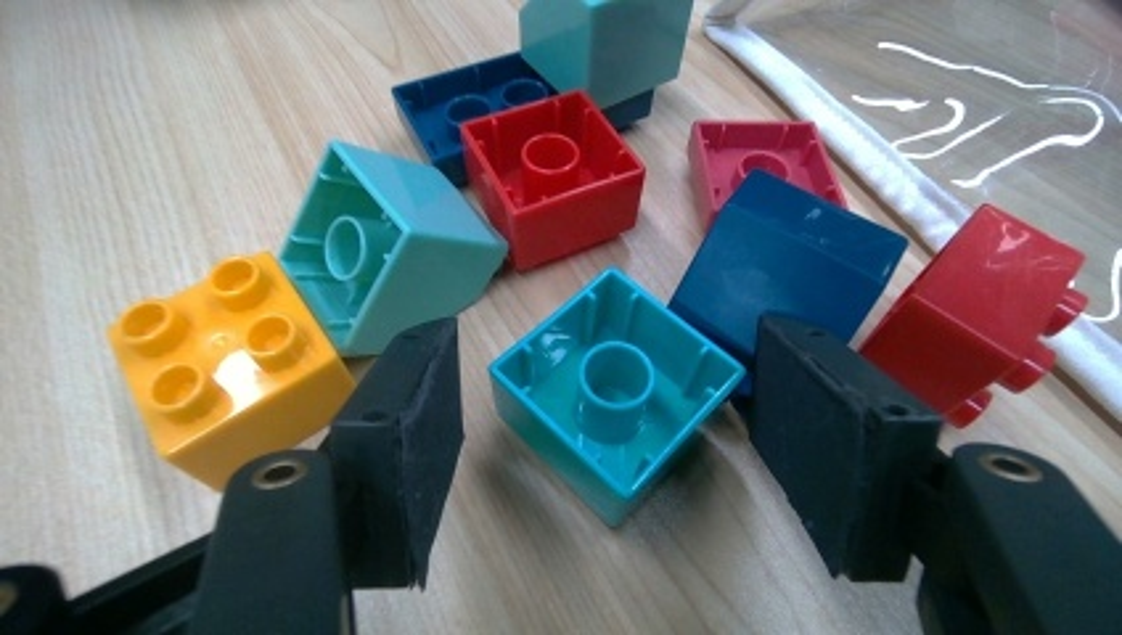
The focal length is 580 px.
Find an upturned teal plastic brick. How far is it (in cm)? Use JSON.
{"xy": [615, 387], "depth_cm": 10.8}
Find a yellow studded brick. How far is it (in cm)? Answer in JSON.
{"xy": [218, 363], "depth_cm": 10.1}
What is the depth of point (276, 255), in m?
0.139
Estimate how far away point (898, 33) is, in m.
0.195
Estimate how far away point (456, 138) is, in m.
0.147
